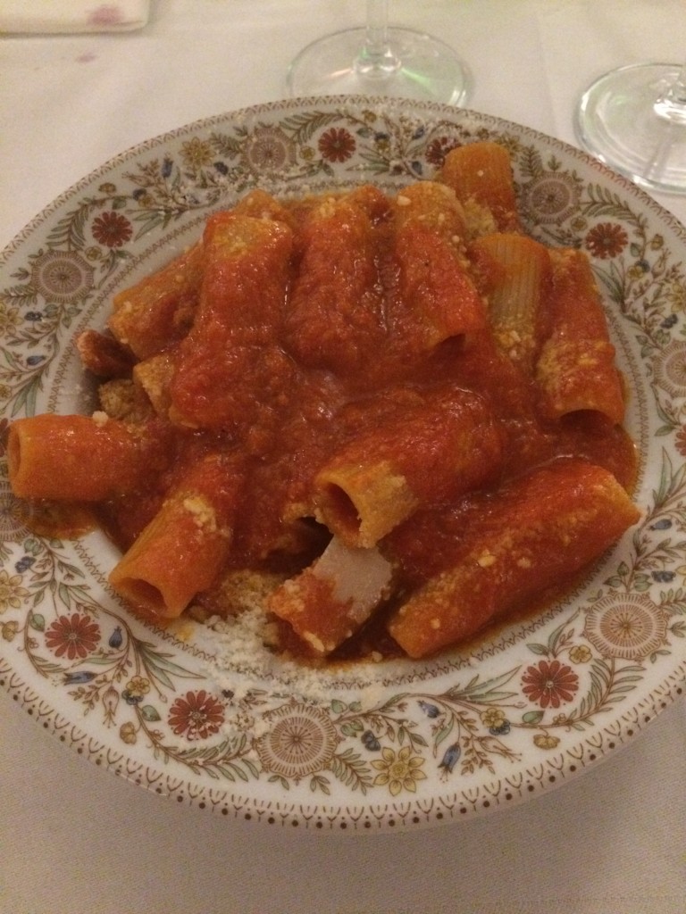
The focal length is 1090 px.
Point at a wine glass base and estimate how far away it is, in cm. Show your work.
Location: (401, 82)
Endpoints: (291, 64), (468, 71)
Apparent size = √((468 - 291)² + (71 - 64)²) = 177 px
Physical size ≈ 7.4 cm
Depth = focal length · physical size / apparent size = 1090 · 7.4 / 177 = 45.6 cm
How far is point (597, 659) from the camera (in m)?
0.277
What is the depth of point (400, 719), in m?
0.275
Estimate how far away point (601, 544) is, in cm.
29.5
